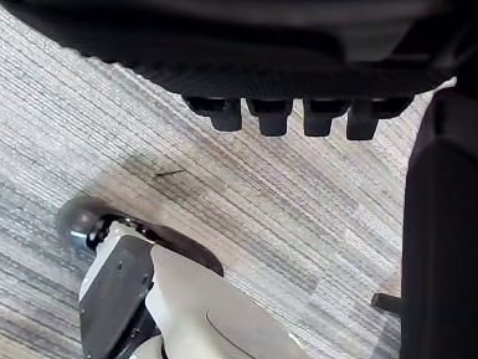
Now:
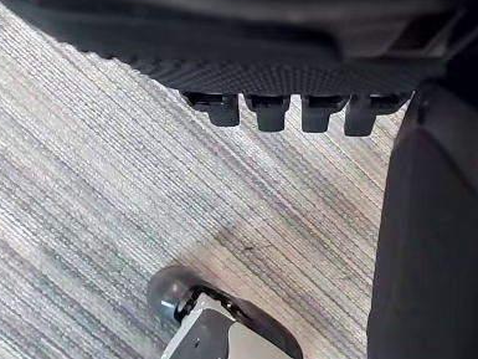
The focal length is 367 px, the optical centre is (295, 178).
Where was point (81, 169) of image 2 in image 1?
out of view
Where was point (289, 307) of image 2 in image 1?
[208, 226]
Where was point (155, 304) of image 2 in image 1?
[66, 236]
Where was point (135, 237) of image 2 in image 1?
[33, 172]
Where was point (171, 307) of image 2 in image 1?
[83, 236]
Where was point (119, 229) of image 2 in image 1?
[12, 164]
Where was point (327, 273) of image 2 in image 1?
[242, 192]
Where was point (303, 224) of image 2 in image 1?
[215, 146]
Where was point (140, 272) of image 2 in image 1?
[45, 207]
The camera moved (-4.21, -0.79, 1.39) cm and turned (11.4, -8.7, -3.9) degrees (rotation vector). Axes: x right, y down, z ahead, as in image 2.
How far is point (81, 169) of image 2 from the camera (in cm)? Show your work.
Same point in image 1: out of view, so can't triangulate
Depth by eye ≈ 43.7 cm
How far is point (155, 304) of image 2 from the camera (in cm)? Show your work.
Same point in image 1: (66, 236)
Lens distortion: small
Without the rotation = (66, 236) rotated by (-11.4, 8.7, 3.9) degrees = (123, 293)
Disparity in x = 123 − 155 = -32 px
Pixels from centre = 123 − 295 = -172 px
Depth = (focal length × move right − pixels from centre × move ahead) ÷ disparity = (367 × (-4.21) − (-172) × 1.39) ÷ (-32) = (-1545.07 − (-239.08)) ÷ (-32) = -1305.99 ÷ (-32) = 40.8 cm
